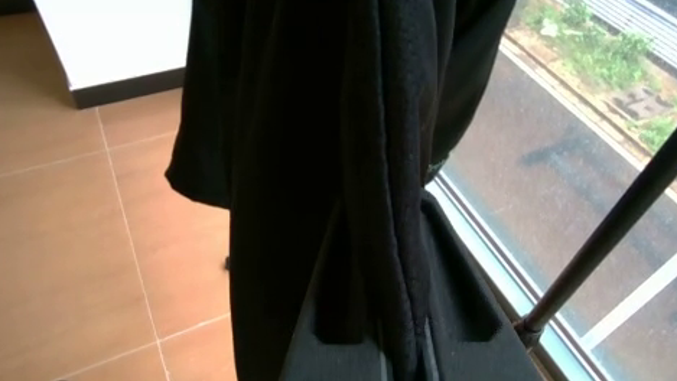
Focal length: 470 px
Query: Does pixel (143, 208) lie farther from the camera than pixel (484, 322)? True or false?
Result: True.
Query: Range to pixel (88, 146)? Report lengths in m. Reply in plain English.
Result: The depth is 1.69 m.
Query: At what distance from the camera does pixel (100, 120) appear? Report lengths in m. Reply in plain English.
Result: I'd say 1.78 m.
